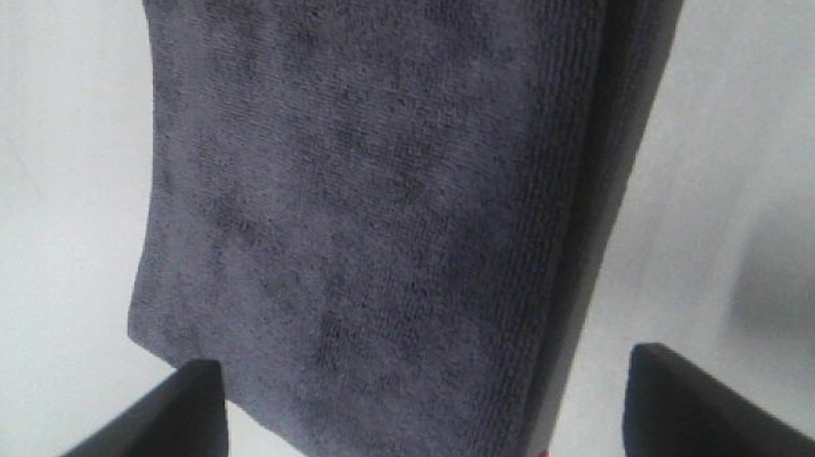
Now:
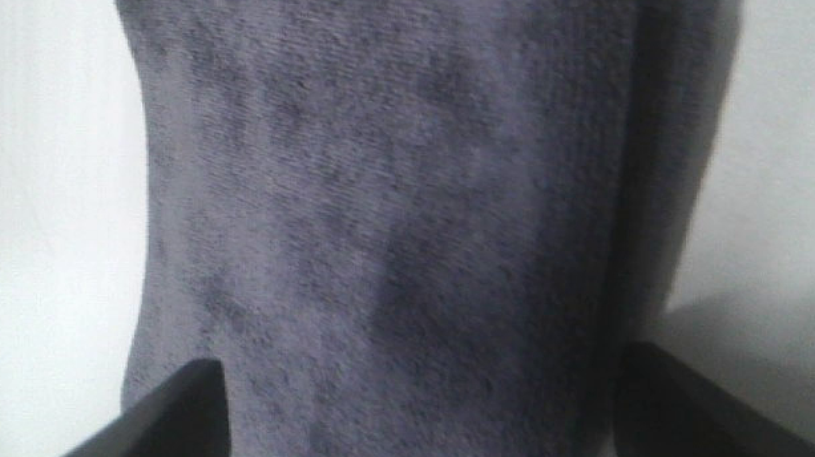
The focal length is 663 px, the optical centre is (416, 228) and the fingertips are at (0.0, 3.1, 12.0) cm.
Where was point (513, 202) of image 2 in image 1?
[507, 103]
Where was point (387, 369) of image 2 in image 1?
[392, 258]
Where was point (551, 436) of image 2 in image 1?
[534, 290]
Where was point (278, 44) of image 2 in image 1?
out of view
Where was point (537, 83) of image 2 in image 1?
out of view
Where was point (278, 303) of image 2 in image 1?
[289, 213]
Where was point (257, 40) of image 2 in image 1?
out of view
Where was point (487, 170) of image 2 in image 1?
[484, 79]
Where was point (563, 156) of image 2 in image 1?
[552, 57]
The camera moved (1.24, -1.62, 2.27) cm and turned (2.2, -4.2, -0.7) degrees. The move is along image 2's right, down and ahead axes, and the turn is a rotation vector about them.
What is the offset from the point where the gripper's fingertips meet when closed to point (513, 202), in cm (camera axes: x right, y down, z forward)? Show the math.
Same point in image 1: (507, 103)
Lens distortion: small
Corrected for the turn = (507, 103) rotated by (-2.2, 4.2, 0.7) degrees = (558, 129)
Parallax in y = 129 - 202 = -73 px
Pixels from centre = 129 - 228 = -99 px
Depth = (focal length * move down - pixels from centre * move ahead) / parallax = (663 * (-1.62) - (-99) * 2.27) / (-73) = (-1074.06 - (-224.73)) / (-73) = -849.33 / (-73) = 11.6 cm
Right of the camera = (x - centre x) * depth / focal length = (513 - 416) * 11.6 / 663 = 1.7 cm
Down from the camera = (y - centre y) * depth / focal length = (202 - 228) * 11.6 / 663 = -0.5 cm
Offset = (right, down, depth) - fingertips = (1.7, -0.5, 11.6) - (0.0, 3.1, 12.0) = (1.7, -3.6, -0.4) cm
Between the fingers? no
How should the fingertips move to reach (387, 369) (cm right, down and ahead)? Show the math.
Same point in image 1: (392, 258)
Lens distortion: small
Corrected for the turn = (392, 258) rotated by (-2.2, 4.2, 0.7) degrees = (440, 284)
Parallax in y = 284 - 369 = -85 px
Pixels from centre = 284 - 228 = 56 px
Depth = (focal length * move down - pixels from centre * move ahead) / parallax = (663 * (-1.62) - 56 * 2.27) / (-85) = (-1074.06 - 127.12) / (-85) = -1201.18 / (-85) = 14.1 cm
Right of the camera = (x - centre x) * depth / focal length = (387 - 416) * 14.1 / 663 = -0.6 cm
Down from the camera = (y - centre y) * depth / focal length = (369 - 228) * 14.1 / 663 = 3.0 cm
Offset = (right, down, depth) - fingertips = (-0.6, 3.0, 14.1) - (0.0, 3.1, 12.0) = (-0.6, -0.1, 2.1) cm
Between the fingers? no
